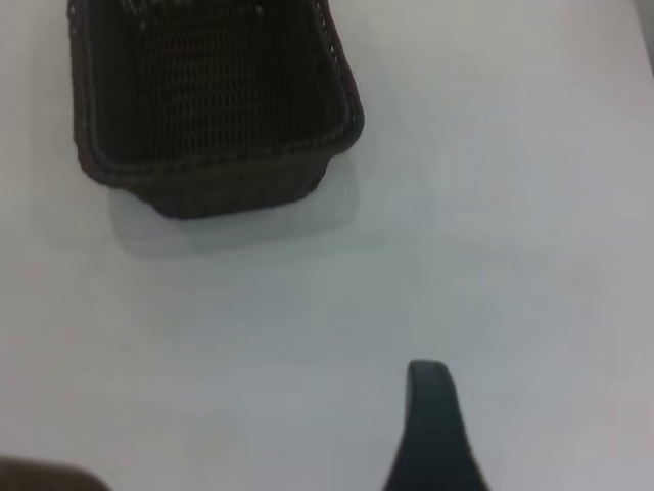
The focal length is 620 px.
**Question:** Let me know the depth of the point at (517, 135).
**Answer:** 22.7 in, roughly.

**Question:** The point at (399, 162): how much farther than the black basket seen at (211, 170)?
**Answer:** It's 6.0 in farther away.

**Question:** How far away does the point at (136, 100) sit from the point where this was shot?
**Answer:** Looks like 20.9 in.

